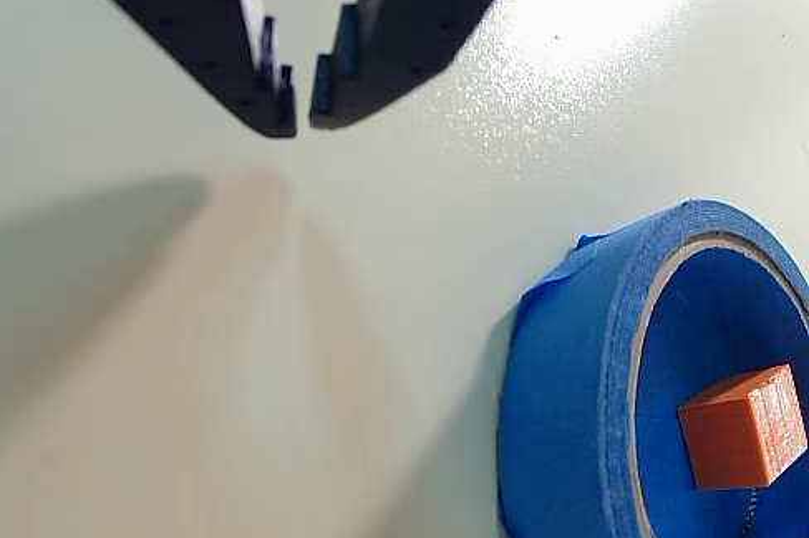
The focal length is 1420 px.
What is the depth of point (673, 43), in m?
0.191
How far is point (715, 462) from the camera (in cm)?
17.7
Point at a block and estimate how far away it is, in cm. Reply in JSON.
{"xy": [743, 426], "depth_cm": 17.4}
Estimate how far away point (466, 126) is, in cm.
16.4
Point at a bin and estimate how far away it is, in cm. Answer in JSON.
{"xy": [577, 436], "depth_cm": 15.5}
